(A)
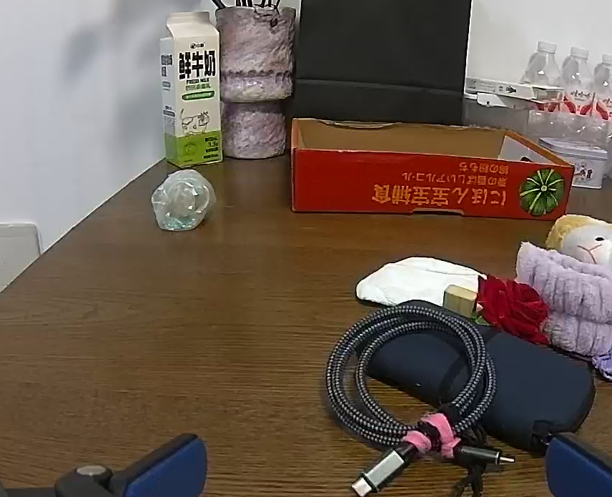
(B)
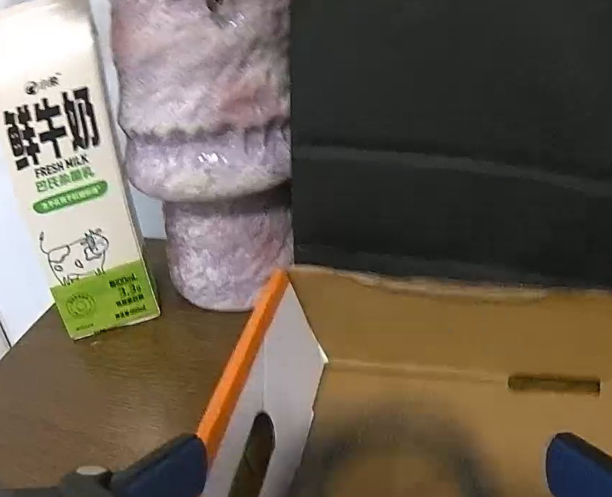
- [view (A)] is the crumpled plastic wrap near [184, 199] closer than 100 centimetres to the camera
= Yep.
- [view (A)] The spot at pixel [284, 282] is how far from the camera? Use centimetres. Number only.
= 43.1
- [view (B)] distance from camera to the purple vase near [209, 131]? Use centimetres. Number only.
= 29.8
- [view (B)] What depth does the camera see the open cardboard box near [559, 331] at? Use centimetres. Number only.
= 26.9
